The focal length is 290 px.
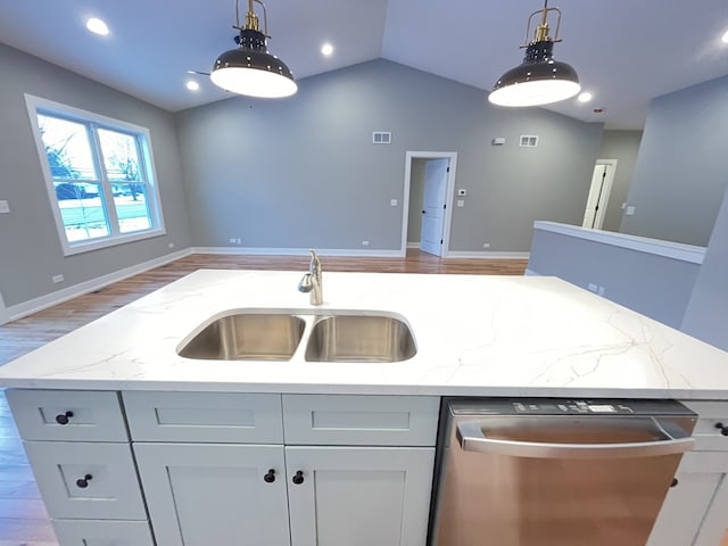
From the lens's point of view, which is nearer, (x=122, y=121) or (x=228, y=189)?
(x=122, y=121)

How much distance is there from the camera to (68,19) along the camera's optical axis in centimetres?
272

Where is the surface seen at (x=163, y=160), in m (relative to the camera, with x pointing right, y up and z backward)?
(-3.55, 1.98, -5.16)

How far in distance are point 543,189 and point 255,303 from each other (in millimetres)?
6224

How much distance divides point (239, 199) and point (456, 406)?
19.4ft

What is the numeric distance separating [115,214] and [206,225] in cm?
170

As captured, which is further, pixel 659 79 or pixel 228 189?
pixel 228 189

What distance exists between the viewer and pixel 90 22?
2.80m

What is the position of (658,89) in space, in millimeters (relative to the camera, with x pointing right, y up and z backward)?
(3956, 2472, -3928)

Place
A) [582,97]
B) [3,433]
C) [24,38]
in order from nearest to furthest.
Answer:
[3,433] < [24,38] < [582,97]

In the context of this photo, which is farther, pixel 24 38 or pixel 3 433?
pixel 24 38

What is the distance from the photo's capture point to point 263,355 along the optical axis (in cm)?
127

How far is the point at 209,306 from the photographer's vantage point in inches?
46.7

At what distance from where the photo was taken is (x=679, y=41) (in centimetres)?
308

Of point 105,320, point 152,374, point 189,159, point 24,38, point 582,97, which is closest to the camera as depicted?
point 152,374

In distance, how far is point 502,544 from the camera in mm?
831

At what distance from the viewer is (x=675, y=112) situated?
3885 millimetres

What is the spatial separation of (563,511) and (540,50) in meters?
1.68

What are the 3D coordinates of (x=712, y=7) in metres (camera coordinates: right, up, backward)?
(3.14, 2.39, -2.63)

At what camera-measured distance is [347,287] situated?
1445 mm

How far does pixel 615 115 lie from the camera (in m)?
5.11

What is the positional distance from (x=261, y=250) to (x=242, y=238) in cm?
43

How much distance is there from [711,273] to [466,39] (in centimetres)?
390
